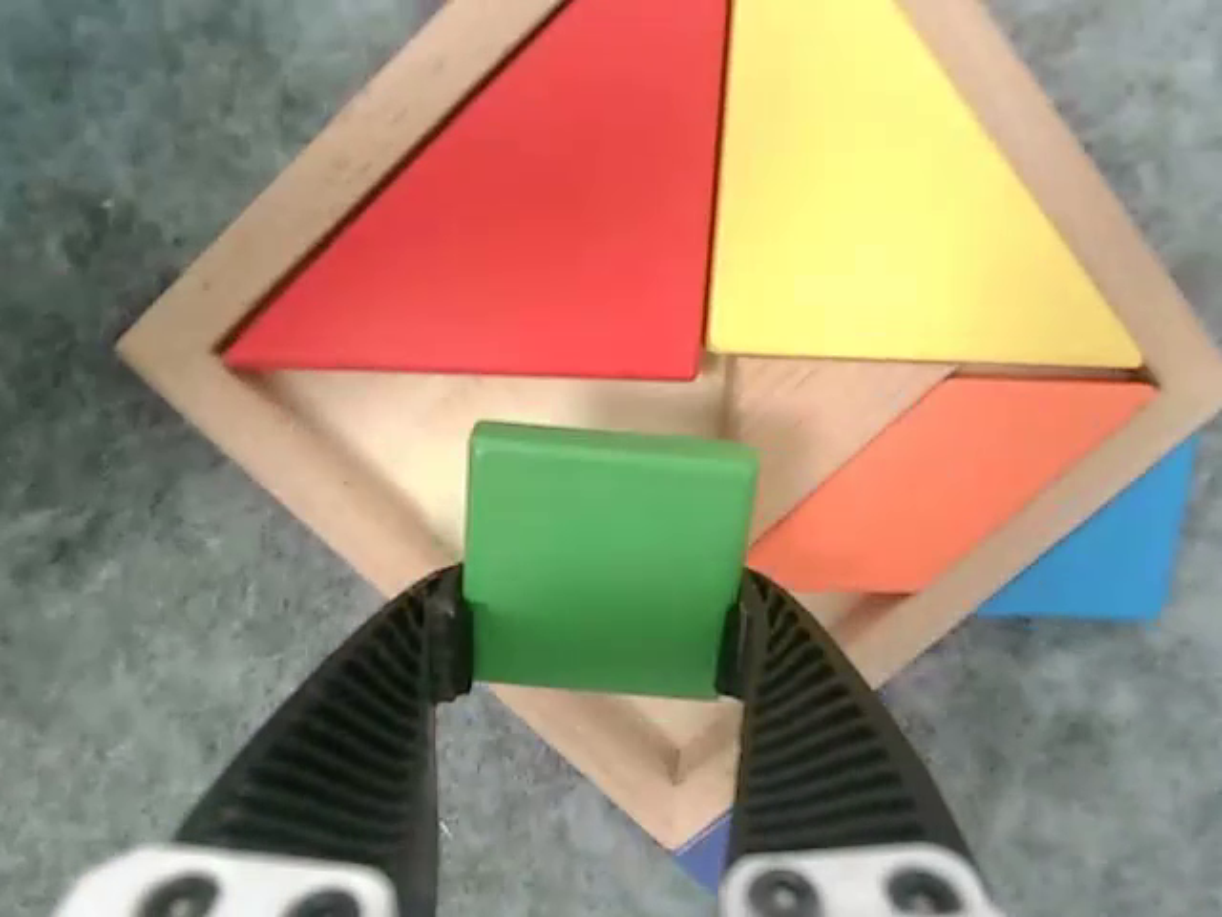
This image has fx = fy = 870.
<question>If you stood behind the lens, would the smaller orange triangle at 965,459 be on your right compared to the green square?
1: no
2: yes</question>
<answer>2</answer>
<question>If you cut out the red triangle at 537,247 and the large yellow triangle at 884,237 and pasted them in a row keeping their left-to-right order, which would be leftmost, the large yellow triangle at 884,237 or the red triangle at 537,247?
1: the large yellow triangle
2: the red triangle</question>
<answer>2</answer>
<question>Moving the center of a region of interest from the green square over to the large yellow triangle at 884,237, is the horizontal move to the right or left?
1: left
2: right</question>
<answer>2</answer>
